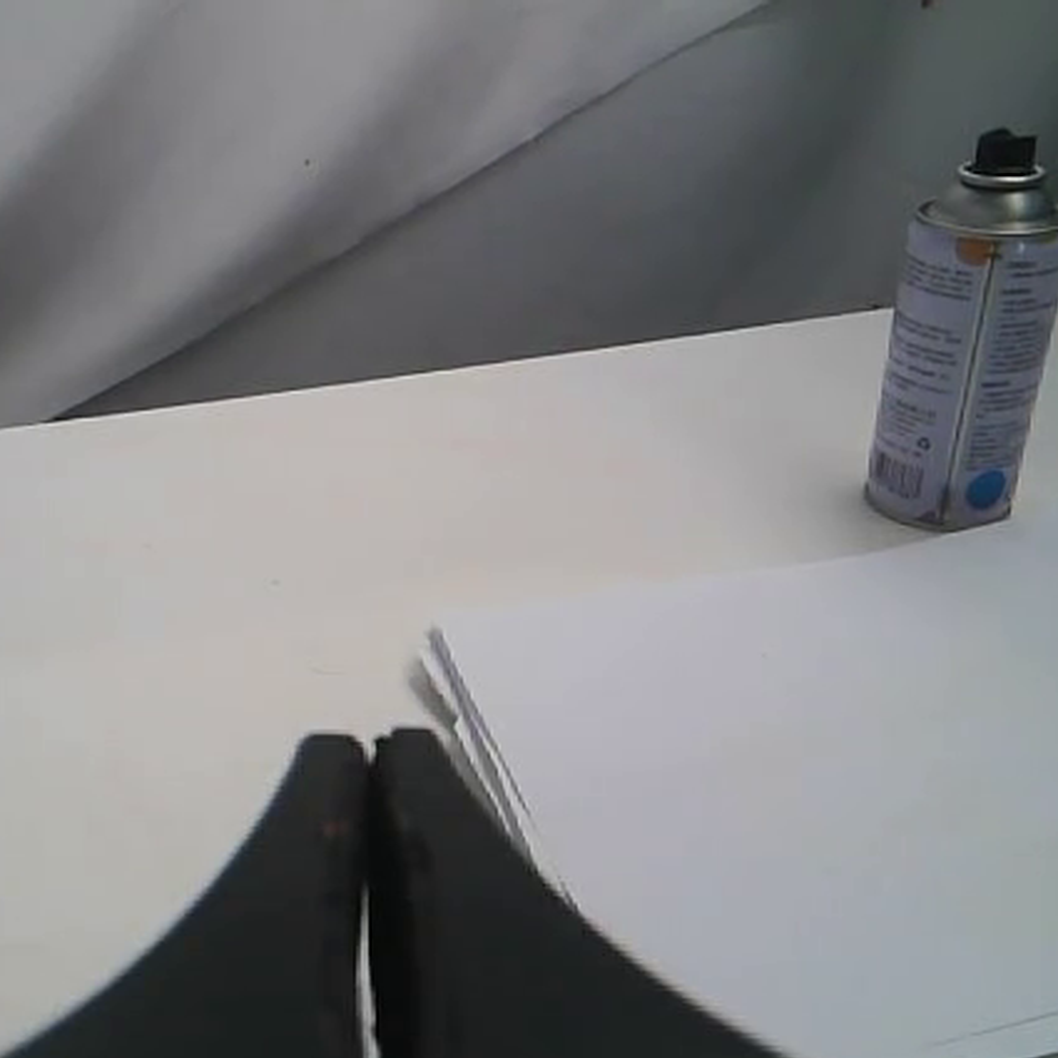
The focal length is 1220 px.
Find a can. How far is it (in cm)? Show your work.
Position in the image: (969, 349)
Edges: (931, 527), (1012, 135)
Size in the image = √((1012 - 931)² + (527 - 135)²) = 400 px
Real size ≈ 16.2 cm
Distance = focal length · real size / size in the image = 1220 · 16.2 / 400 = 49.4 cm
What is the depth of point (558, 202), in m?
1.100
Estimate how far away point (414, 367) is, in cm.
112.6
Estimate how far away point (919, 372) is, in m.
0.512
